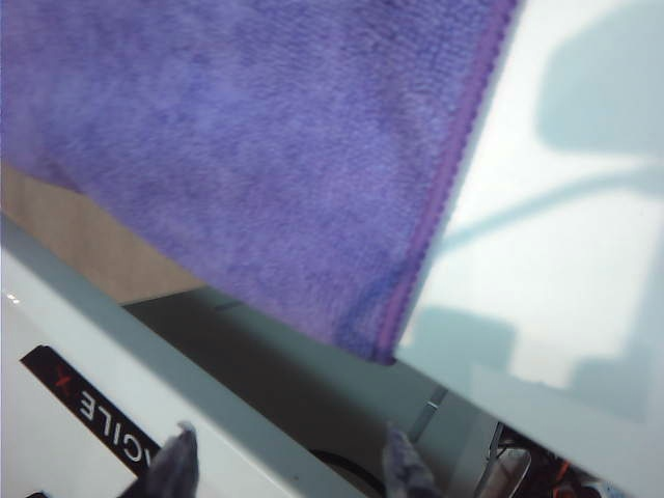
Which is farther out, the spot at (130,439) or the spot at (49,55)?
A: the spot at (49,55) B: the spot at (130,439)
B
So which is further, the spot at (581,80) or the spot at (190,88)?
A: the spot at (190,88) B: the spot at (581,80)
A
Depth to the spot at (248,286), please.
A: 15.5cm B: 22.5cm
A
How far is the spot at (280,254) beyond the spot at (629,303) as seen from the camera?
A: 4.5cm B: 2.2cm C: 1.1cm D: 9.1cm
A
